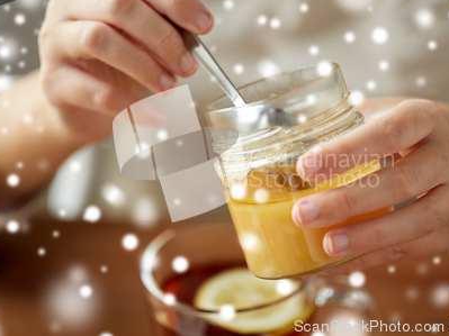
Operator: Please tell me the depth of the spoon handle as seen from the camera.
Robot: I'd estimate 10.9 inches.
Operator: camera to the glass jar distance pls
Robot: About 9.9 inches from the camera.
Operator: Calculate the distance from the spoon handle seen at (210, 65) to the glass jar seen at (275, 166).
Robot: About 2.4 inches, straight-line.
Operator: What is the distance between the metal spoon seen at (232, 91) and the surface at (284, 184), measured point to point?
Robot: Just about 2.1 inches.
Operator: What's the camera's distance to the metal spoon seen at (232, 91)?
Robot: Roughly 10.7 inches.
